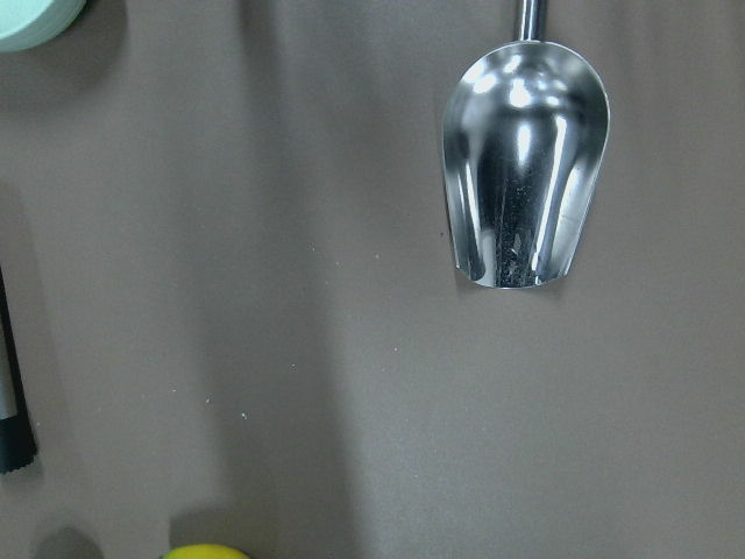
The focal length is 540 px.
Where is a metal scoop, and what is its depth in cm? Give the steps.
Position in the image: (526, 117)
Edge pixels: (444, 143), (604, 143)
Size in the image = 604 − 444 = 160 px
Real size ≈ 9.2 cm
Distance = focal length × real size / size in the image = 540 × 9.2 / 160 = 31.1 cm
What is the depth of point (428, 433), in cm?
36.0
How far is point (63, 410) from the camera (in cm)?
37.5
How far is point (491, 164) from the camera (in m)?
0.323
